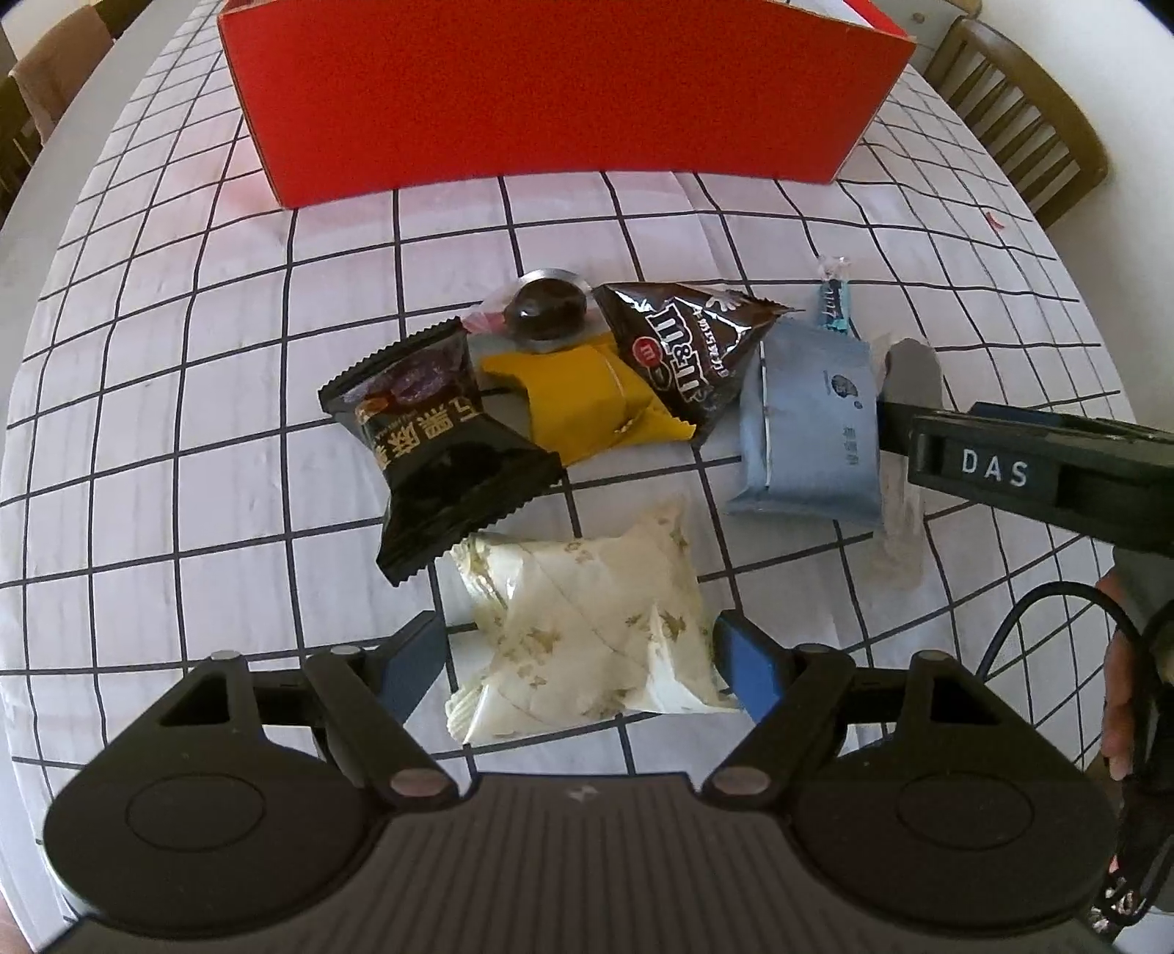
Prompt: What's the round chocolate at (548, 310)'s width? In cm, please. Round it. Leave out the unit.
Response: 3

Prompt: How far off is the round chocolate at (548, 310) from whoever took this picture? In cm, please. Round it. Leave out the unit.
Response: 18

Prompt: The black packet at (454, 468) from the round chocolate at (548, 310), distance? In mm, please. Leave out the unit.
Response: 75

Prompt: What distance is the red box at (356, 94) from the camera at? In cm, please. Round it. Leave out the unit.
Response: 15

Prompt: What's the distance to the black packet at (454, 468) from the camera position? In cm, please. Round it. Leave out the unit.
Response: 14

